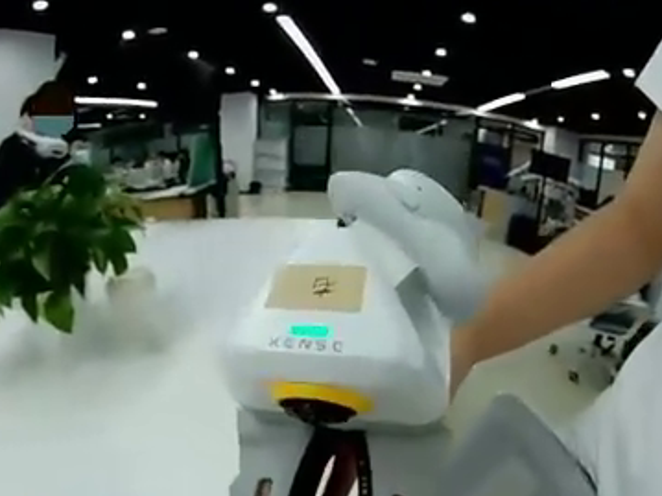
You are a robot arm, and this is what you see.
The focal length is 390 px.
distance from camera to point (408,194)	10.7 cm
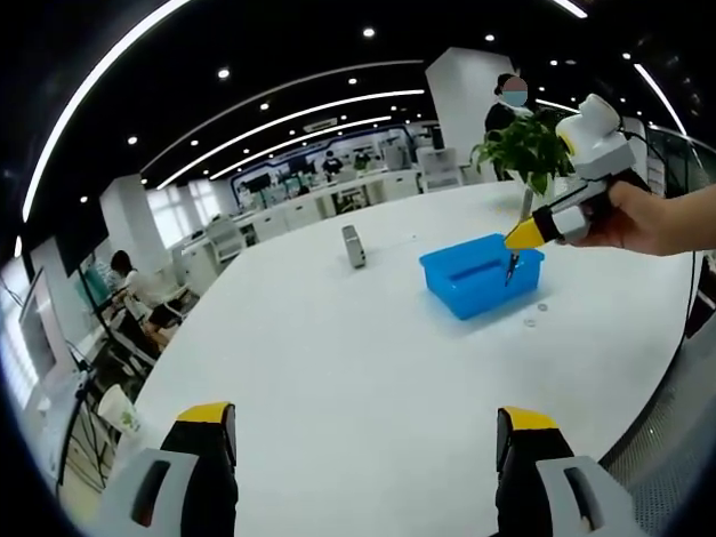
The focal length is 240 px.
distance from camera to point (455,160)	279.1 cm
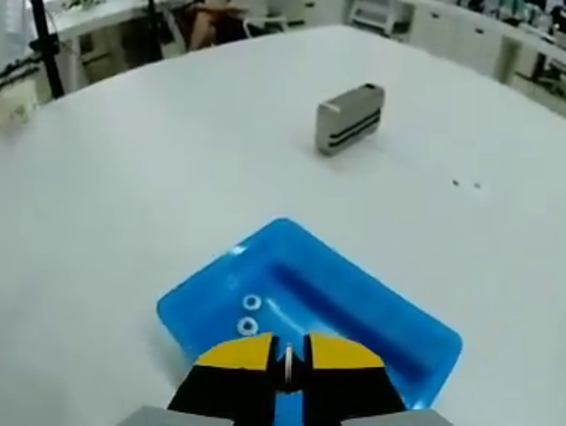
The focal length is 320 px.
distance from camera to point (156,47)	173.0 cm
